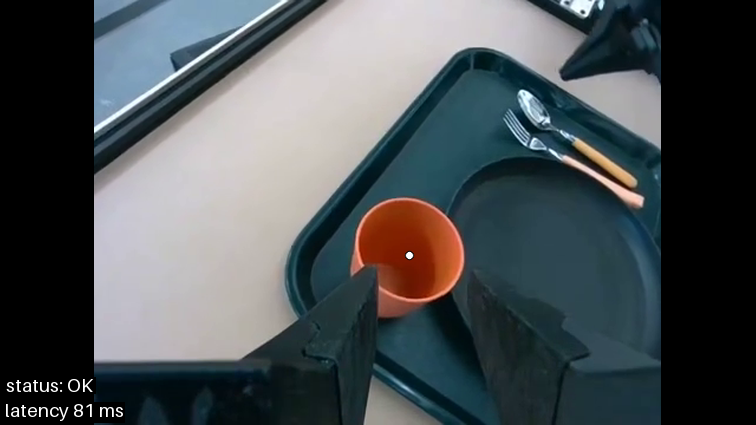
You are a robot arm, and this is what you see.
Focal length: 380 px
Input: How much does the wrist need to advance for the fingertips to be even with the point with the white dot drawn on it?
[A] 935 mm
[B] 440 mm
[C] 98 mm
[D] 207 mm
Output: [D]
